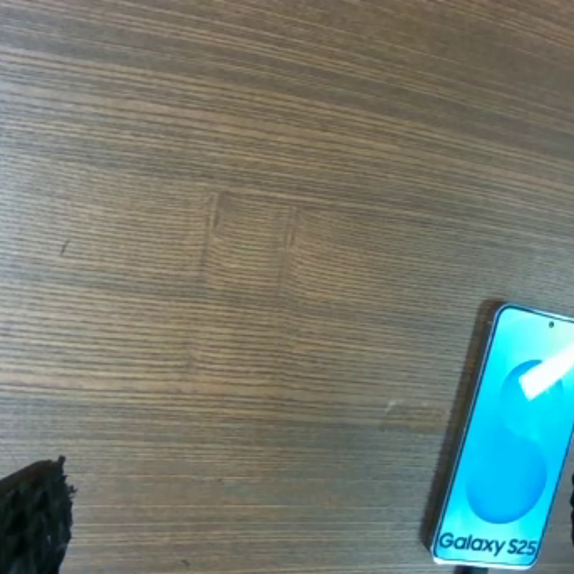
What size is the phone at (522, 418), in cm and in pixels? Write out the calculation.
Actual size ≈ 14.5 cm
Edge pixels: (482, 564), (551, 314)
Size in pixels = √((551 - 482)² + (564 - 314)²) = 259 px
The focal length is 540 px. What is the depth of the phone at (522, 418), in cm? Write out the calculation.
Distance from the camera = focal length × actual size / size in pixels = 540 × 14.5 / 259 = 30.2 cm
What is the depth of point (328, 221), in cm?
26.2
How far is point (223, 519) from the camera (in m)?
0.266
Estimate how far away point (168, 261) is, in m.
0.243
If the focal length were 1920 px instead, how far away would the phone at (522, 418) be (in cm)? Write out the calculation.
Distance from the camera = focal length × actual size / size in pixels = 1920 × 14.5 / 259 = 107.5 cm
